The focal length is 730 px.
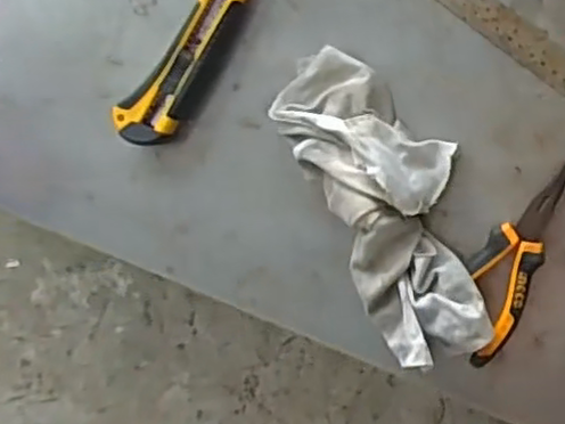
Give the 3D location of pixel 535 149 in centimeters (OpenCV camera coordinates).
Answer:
(17.7, -4.2, 49.5)

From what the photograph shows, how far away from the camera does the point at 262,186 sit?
56.7cm

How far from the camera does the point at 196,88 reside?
57.1 centimetres

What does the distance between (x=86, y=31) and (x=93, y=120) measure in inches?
2.61

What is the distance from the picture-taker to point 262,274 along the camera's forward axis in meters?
0.57

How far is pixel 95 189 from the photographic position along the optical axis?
0.61 meters

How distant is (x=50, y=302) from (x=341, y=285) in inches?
43.12

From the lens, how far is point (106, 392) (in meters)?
1.50

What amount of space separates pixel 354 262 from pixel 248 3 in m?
0.20

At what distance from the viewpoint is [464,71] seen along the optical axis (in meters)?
0.51

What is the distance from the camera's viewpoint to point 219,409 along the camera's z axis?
144.6cm

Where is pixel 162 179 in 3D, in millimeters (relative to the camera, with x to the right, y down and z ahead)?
(-80, -27, 593)

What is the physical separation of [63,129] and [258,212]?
15.9cm

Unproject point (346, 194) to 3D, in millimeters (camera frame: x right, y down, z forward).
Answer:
(45, -12, 503)

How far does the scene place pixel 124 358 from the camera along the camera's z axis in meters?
1.49

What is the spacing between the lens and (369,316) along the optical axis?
1.749 feet
